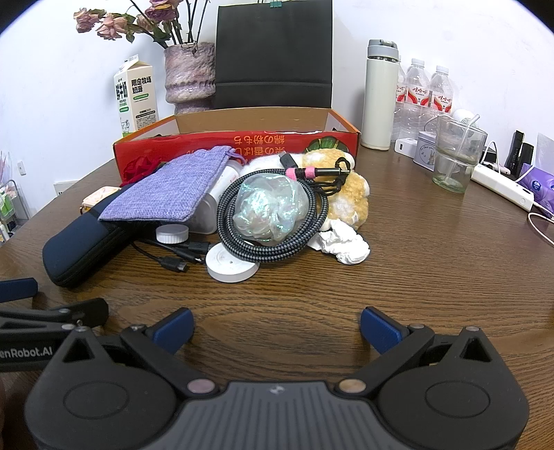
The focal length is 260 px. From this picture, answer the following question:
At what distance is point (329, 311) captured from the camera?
158 millimetres

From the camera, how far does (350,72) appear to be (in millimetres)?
482

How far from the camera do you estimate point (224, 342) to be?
5.51 inches

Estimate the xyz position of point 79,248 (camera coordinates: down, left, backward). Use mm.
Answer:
(1, 163, -164)

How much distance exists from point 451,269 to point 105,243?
11.61 inches

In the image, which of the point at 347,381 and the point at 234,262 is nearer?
the point at 347,381

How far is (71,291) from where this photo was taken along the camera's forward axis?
0.533ft

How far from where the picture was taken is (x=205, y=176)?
21.2 cm

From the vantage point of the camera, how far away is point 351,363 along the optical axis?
0.13 metres

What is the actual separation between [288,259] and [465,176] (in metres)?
0.31

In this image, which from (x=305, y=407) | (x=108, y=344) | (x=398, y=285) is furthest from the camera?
(x=398, y=285)

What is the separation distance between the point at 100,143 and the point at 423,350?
1.00 metres

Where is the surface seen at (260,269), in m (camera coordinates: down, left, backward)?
(0.016, 0.014, -0.188)

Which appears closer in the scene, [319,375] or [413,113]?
[319,375]

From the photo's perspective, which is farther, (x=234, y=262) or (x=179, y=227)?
(x=179, y=227)

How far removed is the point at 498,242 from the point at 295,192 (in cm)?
25.0

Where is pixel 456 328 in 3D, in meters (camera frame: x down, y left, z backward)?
(0.055, -0.121, -0.139)

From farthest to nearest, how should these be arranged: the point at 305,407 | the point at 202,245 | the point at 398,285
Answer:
1. the point at 202,245
2. the point at 398,285
3. the point at 305,407

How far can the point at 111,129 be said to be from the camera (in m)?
0.66

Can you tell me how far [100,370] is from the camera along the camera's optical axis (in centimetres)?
5.2

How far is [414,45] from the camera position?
39.4cm

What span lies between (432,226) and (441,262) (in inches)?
2.41

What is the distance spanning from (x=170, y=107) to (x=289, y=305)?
0.67 meters
